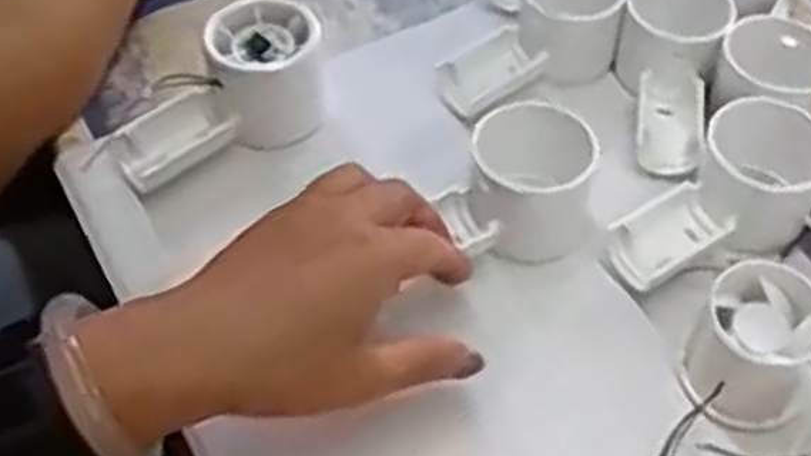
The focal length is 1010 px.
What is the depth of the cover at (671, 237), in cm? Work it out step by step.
Edges: (623, 283), (734, 215)
Physical size ≈ 6.2 cm
Apparent size = √((734 - 623)² + (283 - 215)²) = 130 px
Depth = focal length × physical size / apparent size = 1010 × 6.2 / 130 = 48.2 cm
